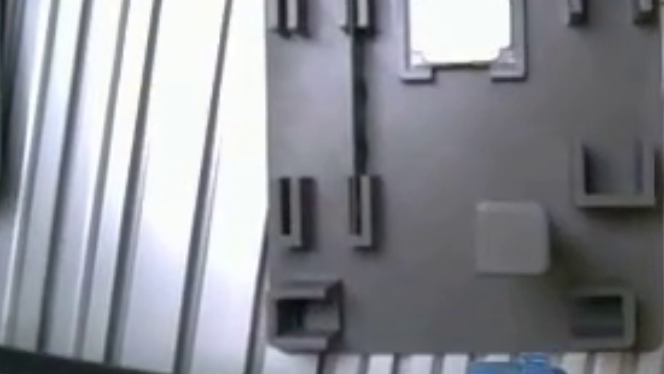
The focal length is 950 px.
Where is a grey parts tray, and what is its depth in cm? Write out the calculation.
Location: (467, 88)
Edges: (270, 146), (661, 142)
Apparent size = √((661 - 270)² + (146 - 142)²) = 391 px
Real size ≈ 20.5 cm
Distance = focal length · real size / apparent size = 950 · 20.5 / 391 = 49.8 cm
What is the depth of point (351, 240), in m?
0.481
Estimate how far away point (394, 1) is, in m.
0.495
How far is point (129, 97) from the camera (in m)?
0.514
